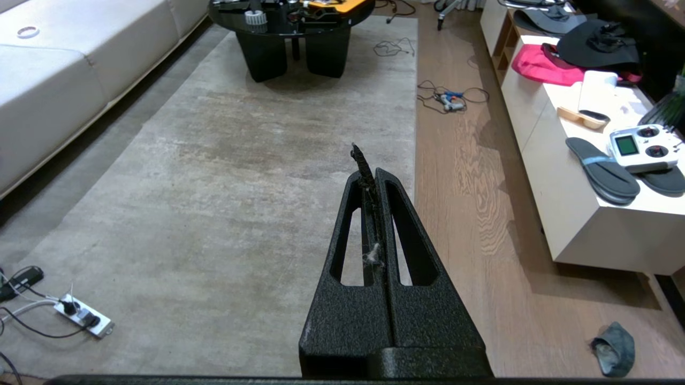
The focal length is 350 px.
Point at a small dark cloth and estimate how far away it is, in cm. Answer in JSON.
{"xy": [612, 345], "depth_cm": 104.2}
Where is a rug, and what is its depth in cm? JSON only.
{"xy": [186, 245], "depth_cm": 133.8}
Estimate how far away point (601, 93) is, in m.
1.233
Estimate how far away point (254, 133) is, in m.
1.800
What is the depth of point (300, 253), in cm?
132.5
